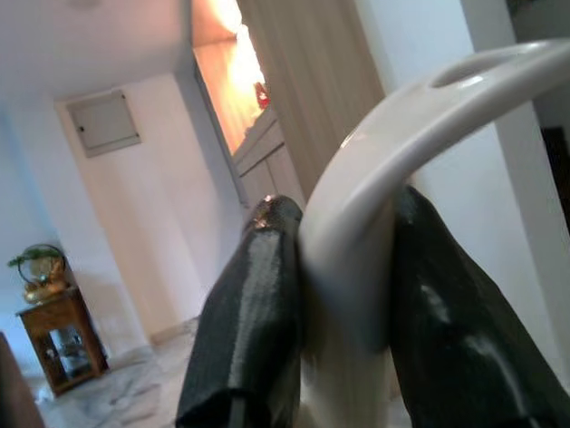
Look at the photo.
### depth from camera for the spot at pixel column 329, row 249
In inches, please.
Estimated at 2.5 inches.

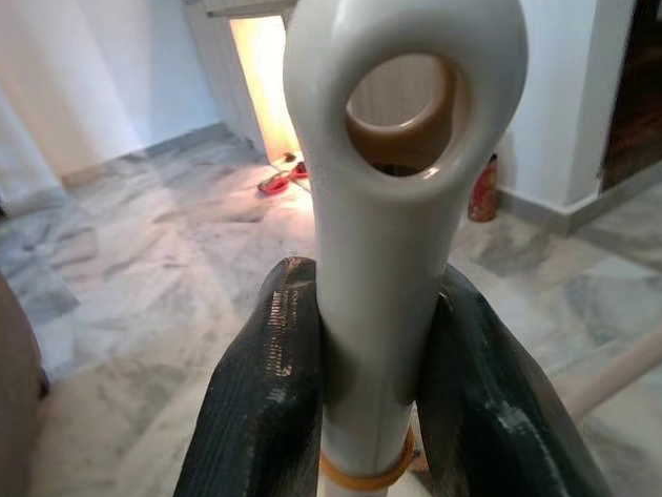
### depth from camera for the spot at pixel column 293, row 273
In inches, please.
Estimated at 3.1 inches.

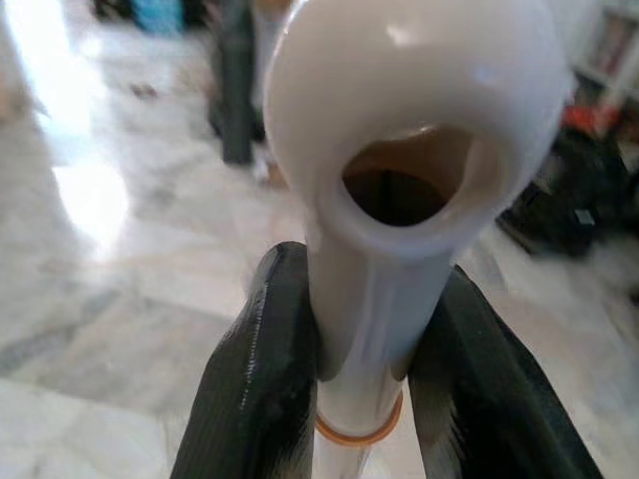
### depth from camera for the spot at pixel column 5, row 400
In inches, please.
Estimated at 35.3 inches.

